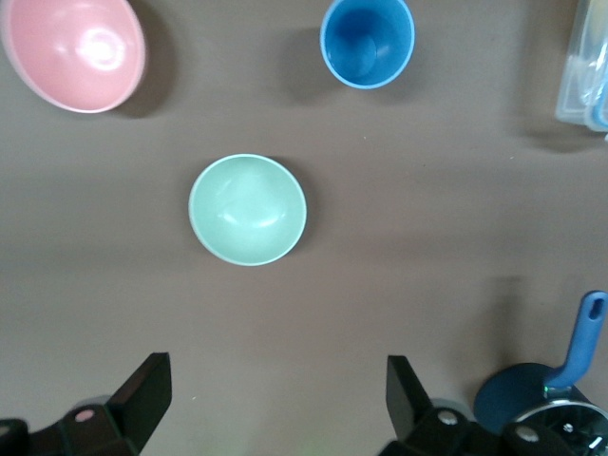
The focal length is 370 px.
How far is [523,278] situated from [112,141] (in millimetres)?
584

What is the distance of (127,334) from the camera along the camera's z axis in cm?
54.4

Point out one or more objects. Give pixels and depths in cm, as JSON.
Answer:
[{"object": "green bowl", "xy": [248, 209], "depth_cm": 47.1}]

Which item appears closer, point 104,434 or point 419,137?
point 104,434

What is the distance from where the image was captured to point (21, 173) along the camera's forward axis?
0.464 m

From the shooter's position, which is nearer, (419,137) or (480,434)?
(480,434)

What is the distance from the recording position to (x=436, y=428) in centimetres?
10.0

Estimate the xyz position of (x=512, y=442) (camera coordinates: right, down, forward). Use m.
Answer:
(0.053, 0.055, 0.094)

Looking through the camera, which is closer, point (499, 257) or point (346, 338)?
point (499, 257)

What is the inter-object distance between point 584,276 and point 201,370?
1.908ft

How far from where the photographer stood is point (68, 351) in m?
0.553

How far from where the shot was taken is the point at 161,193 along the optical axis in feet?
1.563

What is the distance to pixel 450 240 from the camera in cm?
50.1

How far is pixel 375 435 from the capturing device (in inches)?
24.23

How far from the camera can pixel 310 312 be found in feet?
1.755

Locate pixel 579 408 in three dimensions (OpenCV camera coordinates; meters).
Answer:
(0.363, 0.238, 0.486)

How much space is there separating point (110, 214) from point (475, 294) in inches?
20.37

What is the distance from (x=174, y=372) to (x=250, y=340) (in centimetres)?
13.4
